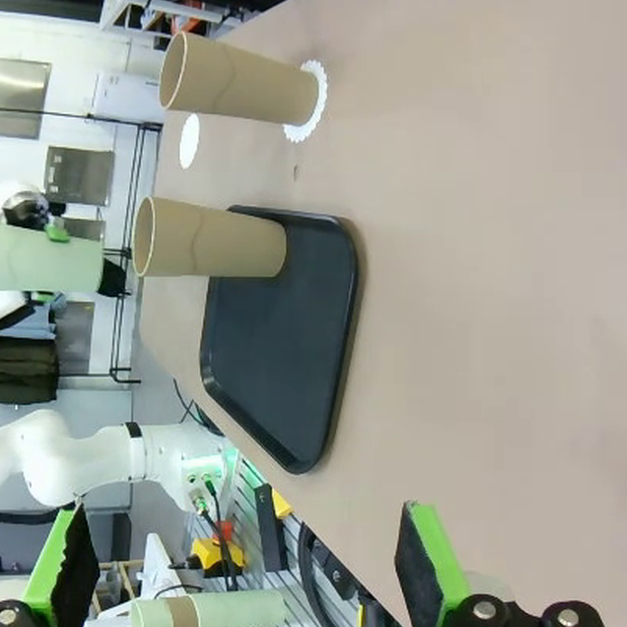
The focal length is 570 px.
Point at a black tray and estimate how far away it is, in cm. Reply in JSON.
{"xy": [274, 340], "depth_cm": 64.5}
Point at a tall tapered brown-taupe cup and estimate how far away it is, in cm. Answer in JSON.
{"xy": [211, 77], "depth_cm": 50.7}
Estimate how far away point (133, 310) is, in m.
4.534
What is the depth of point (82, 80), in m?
3.824
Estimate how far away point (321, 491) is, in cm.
55.0
